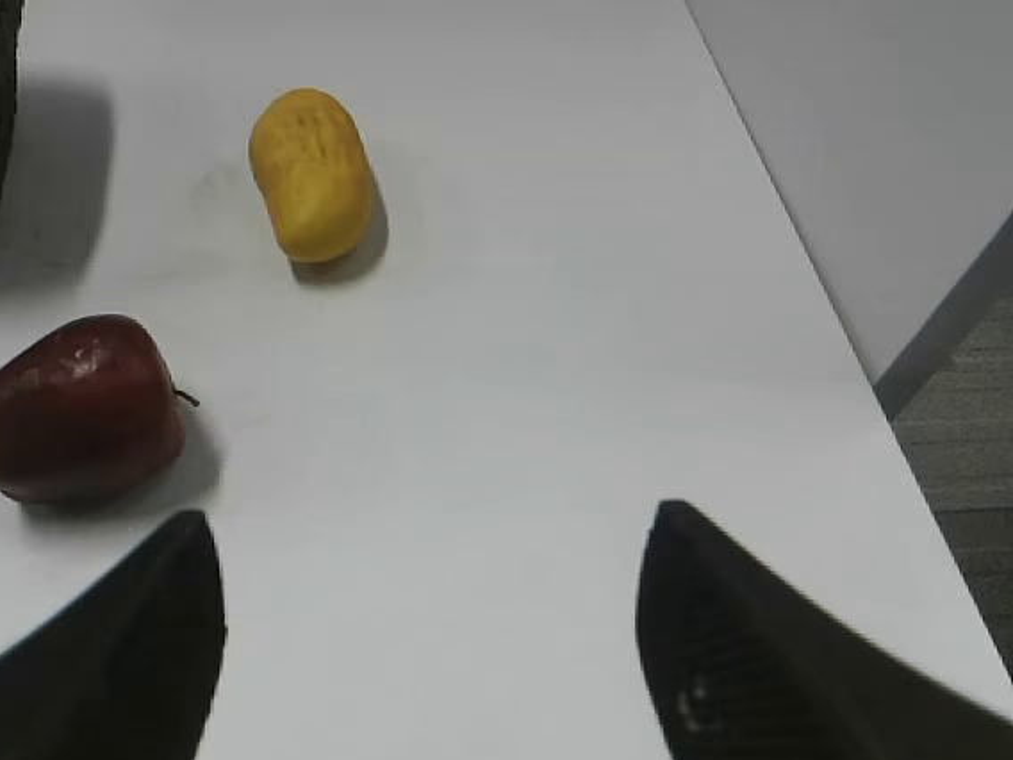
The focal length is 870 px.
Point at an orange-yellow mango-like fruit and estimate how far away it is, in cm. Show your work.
Pixel: (309, 173)
Edges: (263, 193), (365, 155)
Apparent size = √((365 - 263)² + (193 - 155)²) = 109 px
Real size ≈ 6.0 cm
Depth = focal length · real size / apparent size = 870 · 6.0 / 109 = 47.9 cm
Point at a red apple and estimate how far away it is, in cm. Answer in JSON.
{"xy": [74, 411], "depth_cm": 35.2}
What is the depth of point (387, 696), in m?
0.34
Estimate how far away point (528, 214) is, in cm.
52.2
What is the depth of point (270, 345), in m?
0.46
